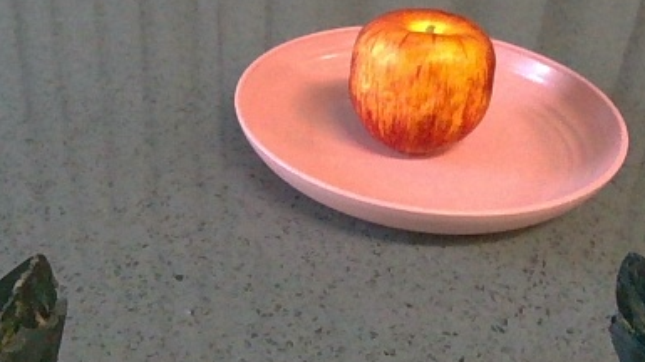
**Question:** Which way is the apple from the fingertips, left or right, and how far in inches?
**Answer:** 2.4 to the right

**Question:** Distance, please: fingertips to the plate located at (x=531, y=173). (in inches) Just the number.
**Answer:** 10.1

**Question:** Would a 5.9in advance of the TCP along its approach vector fall short of the apple? (Y/N)
**Answer:** Y

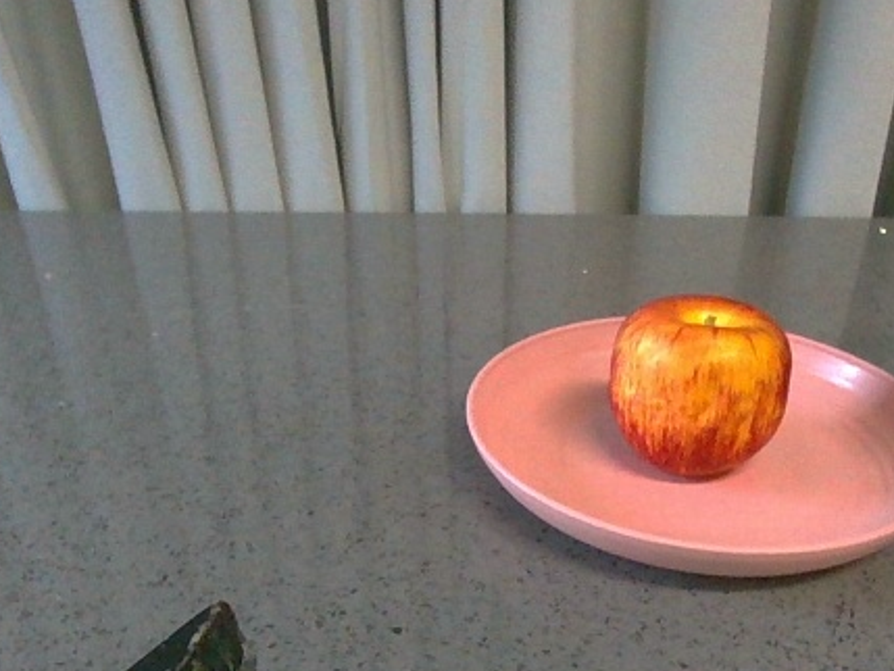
**Question:** Which way is the apple from the fingertips, left or right, and how far in inches?
**Answer:** 2.5 to the right

**Question:** Would a 18in advance of the TCP along its approach vector fall short of the apple? (Y/N)
**Answer:** N

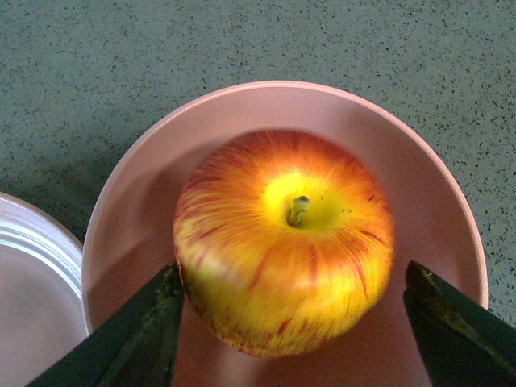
**Question:** Which way is the bowl located at (x=128, y=235) from the fingertips, left or right, and how far in inches?
**Answer:** 2.2 to the left

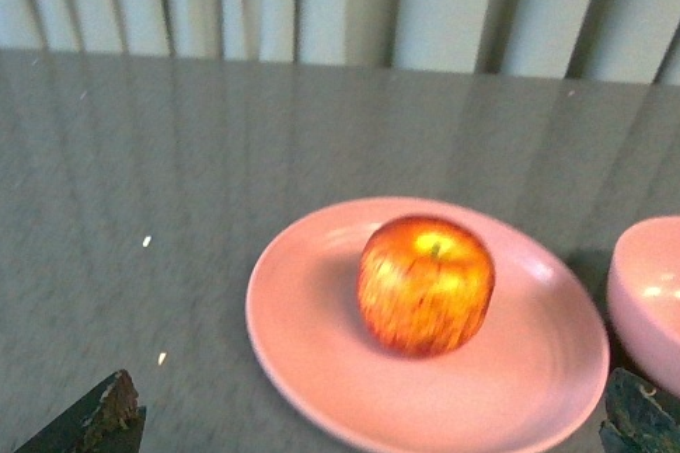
**Question:** Which way is the plate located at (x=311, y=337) from the fingertips, left or right, and how far in inches?
**Answer:** 0.3 to the left

